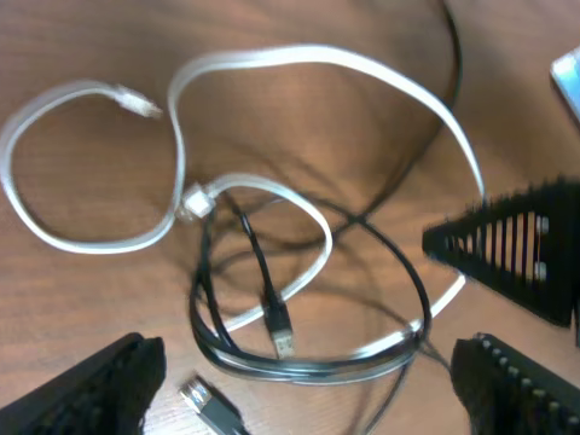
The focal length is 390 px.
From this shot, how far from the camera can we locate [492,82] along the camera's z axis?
378 millimetres

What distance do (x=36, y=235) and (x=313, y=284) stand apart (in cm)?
17.1

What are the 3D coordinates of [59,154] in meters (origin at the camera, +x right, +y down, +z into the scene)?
(-0.134, -0.037, 0.235)

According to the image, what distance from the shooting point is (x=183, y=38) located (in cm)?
27.2

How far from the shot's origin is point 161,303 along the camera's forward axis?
24.2 cm

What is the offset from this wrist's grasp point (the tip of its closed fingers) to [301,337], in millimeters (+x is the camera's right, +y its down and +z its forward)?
(4, 49, 174)

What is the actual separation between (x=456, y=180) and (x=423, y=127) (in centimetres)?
5.6

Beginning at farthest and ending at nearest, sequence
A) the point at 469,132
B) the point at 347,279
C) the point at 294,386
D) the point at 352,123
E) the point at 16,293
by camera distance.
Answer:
the point at 469,132, the point at 352,123, the point at 347,279, the point at 294,386, the point at 16,293

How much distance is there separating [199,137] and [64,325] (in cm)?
13.8

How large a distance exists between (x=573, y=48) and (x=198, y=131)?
0.450 m

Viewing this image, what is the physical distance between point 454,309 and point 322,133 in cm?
18.2

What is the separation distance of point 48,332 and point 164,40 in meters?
0.194

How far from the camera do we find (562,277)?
161 millimetres

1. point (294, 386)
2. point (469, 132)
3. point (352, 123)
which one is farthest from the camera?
point (469, 132)

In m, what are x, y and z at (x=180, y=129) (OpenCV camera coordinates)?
(-0.071, -0.058, 0.262)

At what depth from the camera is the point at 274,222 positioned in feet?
0.904

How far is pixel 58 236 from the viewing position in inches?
9.00

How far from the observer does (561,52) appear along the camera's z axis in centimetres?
42.8

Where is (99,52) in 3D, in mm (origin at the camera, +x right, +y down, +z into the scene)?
(-119, -104, 252)

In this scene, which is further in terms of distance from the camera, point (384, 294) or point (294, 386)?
point (384, 294)

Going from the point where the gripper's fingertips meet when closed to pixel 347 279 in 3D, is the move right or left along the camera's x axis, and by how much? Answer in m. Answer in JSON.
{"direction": "right", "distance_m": 0.038}

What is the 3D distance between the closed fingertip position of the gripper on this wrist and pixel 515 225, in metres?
0.136

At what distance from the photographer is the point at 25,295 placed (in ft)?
0.718

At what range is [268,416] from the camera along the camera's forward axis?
254 millimetres

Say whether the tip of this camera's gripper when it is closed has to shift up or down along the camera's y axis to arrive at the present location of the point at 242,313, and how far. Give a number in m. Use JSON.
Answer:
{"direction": "down", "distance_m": 0.029}

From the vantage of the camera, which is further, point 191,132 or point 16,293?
point 191,132

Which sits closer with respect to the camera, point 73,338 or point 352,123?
point 73,338
